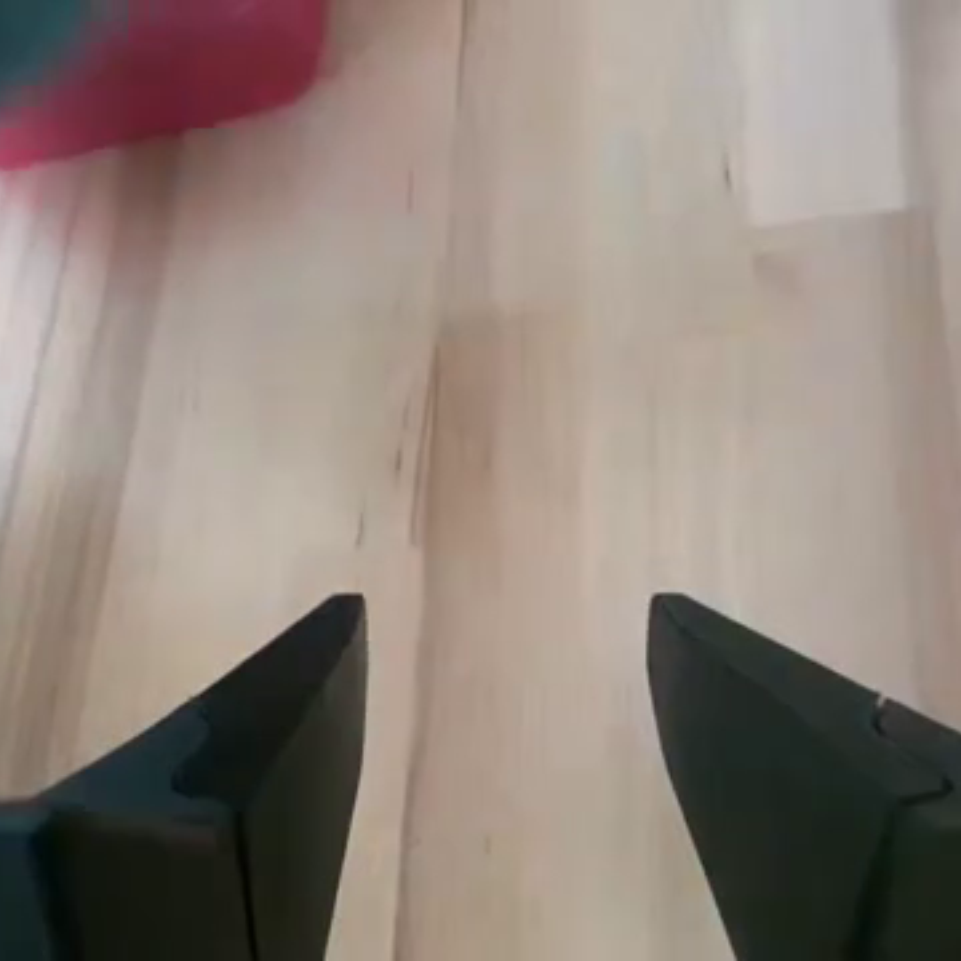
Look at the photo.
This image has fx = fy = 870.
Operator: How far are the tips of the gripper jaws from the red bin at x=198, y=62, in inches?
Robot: around 11.0 inches
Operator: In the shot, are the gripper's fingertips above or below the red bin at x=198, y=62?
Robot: below
